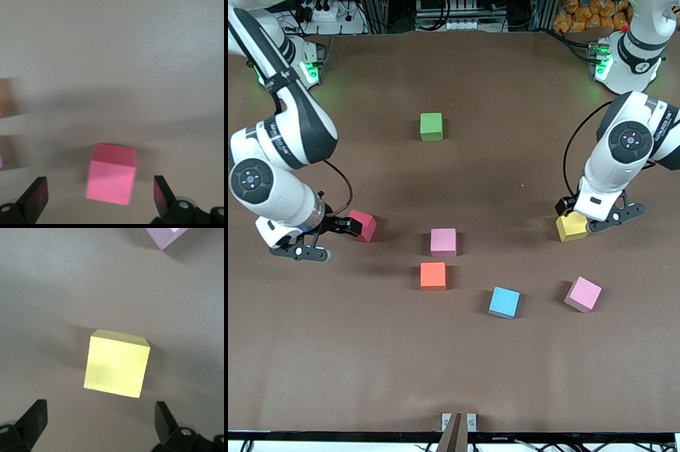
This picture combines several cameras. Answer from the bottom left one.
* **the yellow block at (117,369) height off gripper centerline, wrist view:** Up 2.8 centimeters.
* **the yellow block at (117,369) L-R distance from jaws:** Right 1.5 centimeters.
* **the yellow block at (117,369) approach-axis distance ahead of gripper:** 3.7 centimeters.
